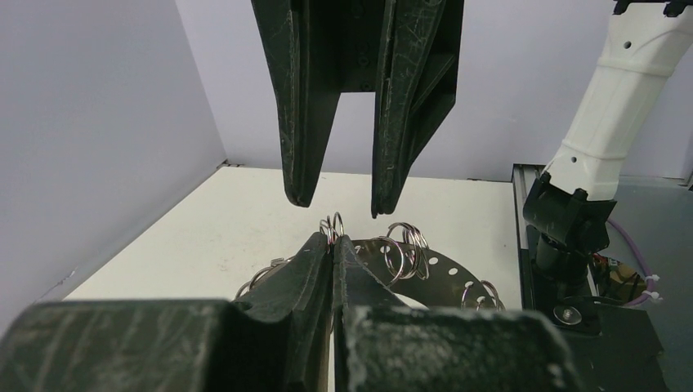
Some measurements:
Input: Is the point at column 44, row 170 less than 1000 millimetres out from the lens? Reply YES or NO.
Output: YES
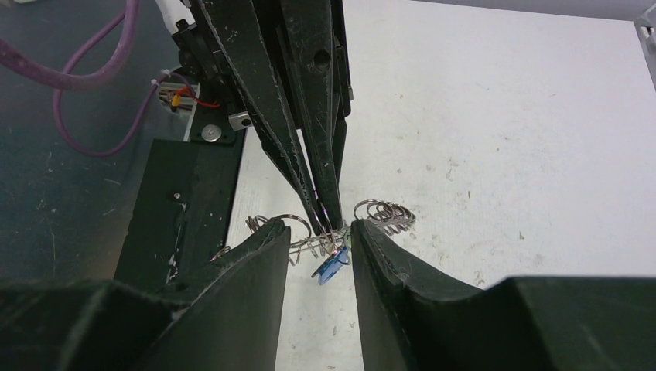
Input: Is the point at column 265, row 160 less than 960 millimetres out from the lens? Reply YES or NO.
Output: YES
